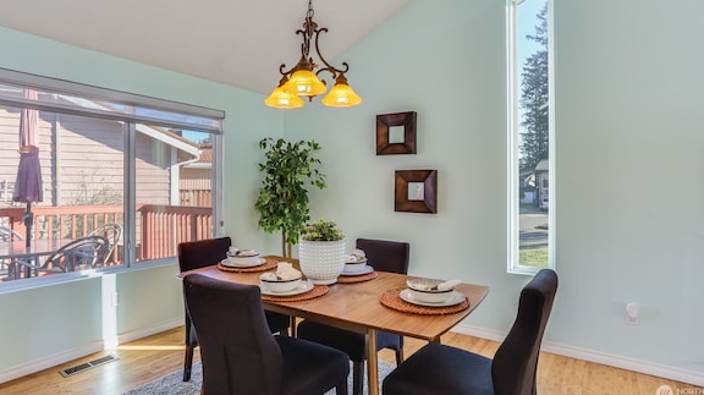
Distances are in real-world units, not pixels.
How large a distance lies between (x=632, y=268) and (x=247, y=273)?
8.35ft

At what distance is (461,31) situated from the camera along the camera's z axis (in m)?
3.35

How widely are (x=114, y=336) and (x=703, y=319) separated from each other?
13.4 ft

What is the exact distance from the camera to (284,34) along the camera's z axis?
346cm

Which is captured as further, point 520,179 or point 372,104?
point 372,104

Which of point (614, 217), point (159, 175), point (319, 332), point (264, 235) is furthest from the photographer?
point (264, 235)

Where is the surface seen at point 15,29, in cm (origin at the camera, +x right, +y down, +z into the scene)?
(-214, -106, 250)

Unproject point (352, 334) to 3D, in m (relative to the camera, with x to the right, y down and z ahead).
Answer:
(0.00, 0.73, 2.14)

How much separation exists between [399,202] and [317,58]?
5.46 feet

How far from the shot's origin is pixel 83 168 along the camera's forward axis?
298 centimetres

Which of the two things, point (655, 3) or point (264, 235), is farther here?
point (264, 235)

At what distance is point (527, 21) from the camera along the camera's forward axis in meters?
3.20

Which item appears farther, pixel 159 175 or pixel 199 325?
pixel 159 175

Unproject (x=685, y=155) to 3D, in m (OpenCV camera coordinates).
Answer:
(2.10, -0.26, 2.53)

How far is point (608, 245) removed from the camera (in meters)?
2.81

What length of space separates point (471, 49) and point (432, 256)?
5.89 feet

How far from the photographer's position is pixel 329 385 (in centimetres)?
174

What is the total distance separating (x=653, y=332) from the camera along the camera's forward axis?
8.76 feet

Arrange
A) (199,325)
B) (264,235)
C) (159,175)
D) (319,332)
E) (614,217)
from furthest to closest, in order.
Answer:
(264,235)
(159,175)
(614,217)
(319,332)
(199,325)

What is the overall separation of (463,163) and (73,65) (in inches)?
120

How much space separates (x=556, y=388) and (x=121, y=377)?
2.78m

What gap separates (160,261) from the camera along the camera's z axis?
137 inches

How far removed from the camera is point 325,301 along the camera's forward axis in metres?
1.72
